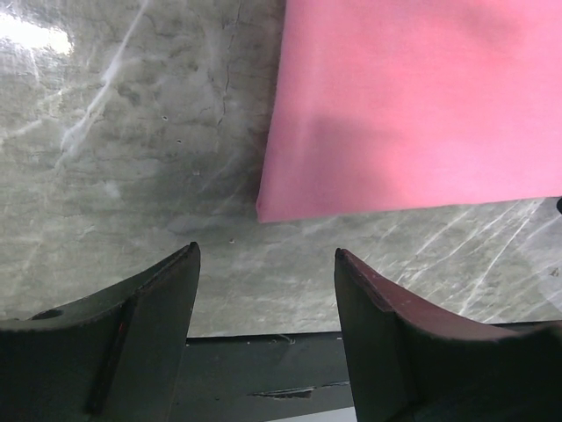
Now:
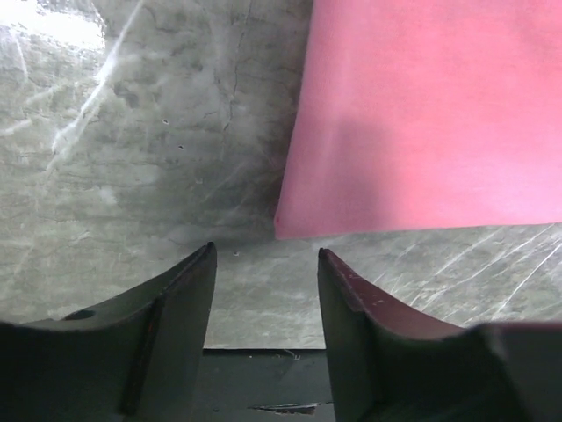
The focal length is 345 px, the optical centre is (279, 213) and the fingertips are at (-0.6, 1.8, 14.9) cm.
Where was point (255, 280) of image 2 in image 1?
[250, 267]
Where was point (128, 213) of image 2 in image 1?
[131, 205]
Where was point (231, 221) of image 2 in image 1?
[226, 210]
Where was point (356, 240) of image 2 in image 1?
[342, 223]
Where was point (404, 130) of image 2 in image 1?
[371, 117]
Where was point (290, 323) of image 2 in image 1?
[284, 308]
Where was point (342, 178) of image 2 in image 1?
[318, 164]
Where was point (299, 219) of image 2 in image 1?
[279, 203]
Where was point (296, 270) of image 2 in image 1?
[288, 255]
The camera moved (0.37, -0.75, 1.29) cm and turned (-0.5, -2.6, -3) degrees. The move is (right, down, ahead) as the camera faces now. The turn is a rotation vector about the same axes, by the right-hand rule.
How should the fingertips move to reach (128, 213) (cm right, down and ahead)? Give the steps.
In image 1: (131, 205)
Lens distortion: small
Without the rotation = (131, 205) rotated by (0.5, 2.6, 3) degrees = (150, 195)
Disparity in x = 150 - 128 = 22 px
Pixels from centre = 150 - 279 = -129 px
Depth = (focal length * move right - pixels from centre * move ahead) / disparity = (345 * 0.37 - (-129) * 1.29) / 22 = (127.65 - (-166.41)) / 22 = 294.06 / 22 = 13.4 cm
Right of the camera = (x - centre x) * depth / focal length = (128 - 279) * 13.4 / 345 = -5.9 cm
Down from the camera = (y - centre y) * depth / focal length = (213 - 213) * 13.4 / 345 = 0.0 cm
Offset = (right, down, depth) - fingertips = (-5.9, 0.0, 13.4) - (-0.6, 1.8, 14.9) = (-5.3, -1.8, -1.5) cm
Between the fingers? no
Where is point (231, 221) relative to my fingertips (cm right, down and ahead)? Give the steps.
In image 1: (226, 210)
Lens distortion: small
Without the rotation = (226, 210) rotated by (0.5, 2.6, 3) degrees = (242, 205)
Disparity in y = 205 - 221 = -16 px
Pixels from centre = 205 - 213 = -8 px
Depth = (focal length * move down - pixels from centre * move ahead) / disparity = (345 * (-0.75) - (-8) * 1.29) / (-16) = (-258.75 - (-10.32)) / (-16) = -248.43 / (-16) = 15.5 cm
Right of the camera = (x - centre x) * depth / focal length = (231 - 279) * 15.5 / 345 = -2.2 cm
Down from the camera = (y - centre y) * depth / focal length = (221 - 213) * 15.5 / 345 = 0.4 cm
Offset = (right, down, depth) - fingertips = (-2.2, 0.4, 15.5) - (-0.6, 1.8, 14.9) = (-1.6, -1.4, 0.6) cm
Between the fingers? maybe
